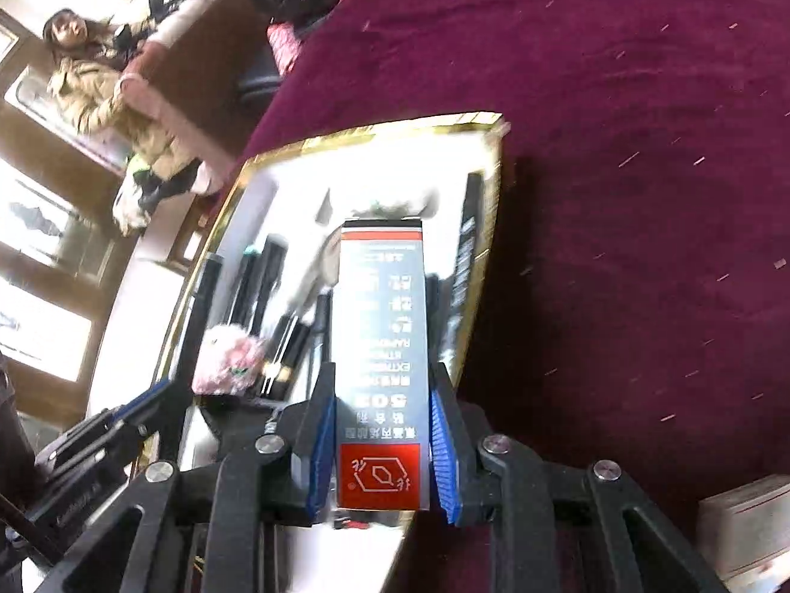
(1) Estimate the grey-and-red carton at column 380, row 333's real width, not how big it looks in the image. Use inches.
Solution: 1.1in
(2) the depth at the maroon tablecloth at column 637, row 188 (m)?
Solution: 0.169m
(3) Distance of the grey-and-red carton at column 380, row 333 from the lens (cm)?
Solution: 10.8cm
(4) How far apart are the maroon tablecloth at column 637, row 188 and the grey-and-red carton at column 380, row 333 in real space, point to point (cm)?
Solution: 17.4cm
